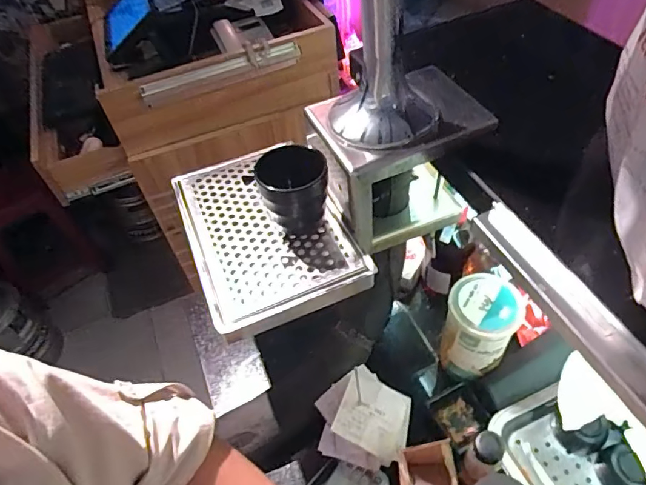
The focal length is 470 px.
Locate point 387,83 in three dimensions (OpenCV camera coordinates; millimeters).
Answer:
(63, -154, 455)

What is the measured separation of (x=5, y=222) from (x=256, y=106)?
0.867 m

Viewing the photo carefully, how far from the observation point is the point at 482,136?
496mm

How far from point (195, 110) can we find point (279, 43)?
25.2cm

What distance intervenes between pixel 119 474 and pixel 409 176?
412 mm

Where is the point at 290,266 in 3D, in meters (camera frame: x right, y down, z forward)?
(-0.034, 0.025, 0.507)

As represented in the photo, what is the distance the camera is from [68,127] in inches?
48.31

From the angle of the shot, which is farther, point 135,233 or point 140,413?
point 135,233

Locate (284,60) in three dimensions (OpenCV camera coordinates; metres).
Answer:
(-0.092, -0.435, 1.123)

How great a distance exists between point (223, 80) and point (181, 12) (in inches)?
9.86

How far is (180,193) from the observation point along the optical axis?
58.1cm

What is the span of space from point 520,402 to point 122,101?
0.964 metres

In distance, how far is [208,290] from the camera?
1.597ft

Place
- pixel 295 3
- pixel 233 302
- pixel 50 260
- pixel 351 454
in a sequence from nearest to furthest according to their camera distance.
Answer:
pixel 233 302, pixel 351 454, pixel 295 3, pixel 50 260

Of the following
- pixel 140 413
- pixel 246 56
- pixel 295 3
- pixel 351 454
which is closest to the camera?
pixel 140 413

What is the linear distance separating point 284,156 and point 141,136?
0.735 metres

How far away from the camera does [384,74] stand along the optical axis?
1.476 feet

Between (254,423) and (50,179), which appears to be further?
(50,179)

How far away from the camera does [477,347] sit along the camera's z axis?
0.579 metres

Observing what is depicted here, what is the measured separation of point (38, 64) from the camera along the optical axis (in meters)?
1.306

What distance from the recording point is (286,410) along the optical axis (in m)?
0.635

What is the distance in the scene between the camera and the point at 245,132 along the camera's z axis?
1.183m

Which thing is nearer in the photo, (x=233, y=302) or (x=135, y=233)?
(x=233, y=302)
